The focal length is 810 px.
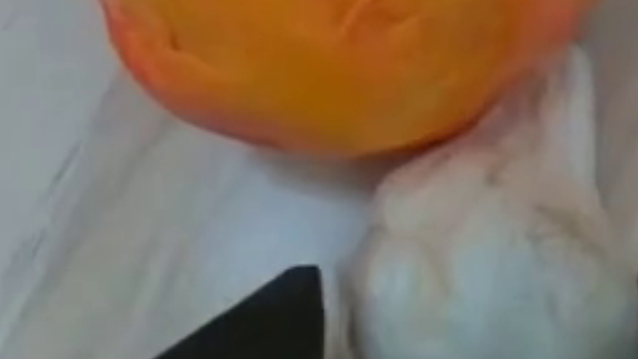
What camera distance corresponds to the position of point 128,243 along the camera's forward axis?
0.454 feet

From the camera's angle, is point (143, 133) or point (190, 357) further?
point (143, 133)

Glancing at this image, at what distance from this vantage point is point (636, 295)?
0.098 metres

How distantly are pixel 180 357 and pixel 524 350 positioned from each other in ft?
0.132

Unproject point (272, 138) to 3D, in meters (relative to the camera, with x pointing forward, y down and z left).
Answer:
(0.103, -0.005, 0.005)

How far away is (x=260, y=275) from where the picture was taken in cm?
13.4

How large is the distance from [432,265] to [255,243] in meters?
0.044

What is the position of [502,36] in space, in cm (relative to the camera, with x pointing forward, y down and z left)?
(8.9, -1.6, -2.1)

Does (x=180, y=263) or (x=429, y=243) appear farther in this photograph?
(x=180, y=263)

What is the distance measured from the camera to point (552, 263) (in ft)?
0.314

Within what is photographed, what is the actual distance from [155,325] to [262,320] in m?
0.051

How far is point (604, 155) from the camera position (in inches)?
4.98

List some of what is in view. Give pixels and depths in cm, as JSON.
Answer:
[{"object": "garlic bulb", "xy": [497, 310], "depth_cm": 9.5}]

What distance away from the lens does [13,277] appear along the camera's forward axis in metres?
0.141

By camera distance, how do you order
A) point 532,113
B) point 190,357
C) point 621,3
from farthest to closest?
point 621,3 > point 532,113 > point 190,357

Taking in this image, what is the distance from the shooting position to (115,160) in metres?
0.141

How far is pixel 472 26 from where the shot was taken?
86mm
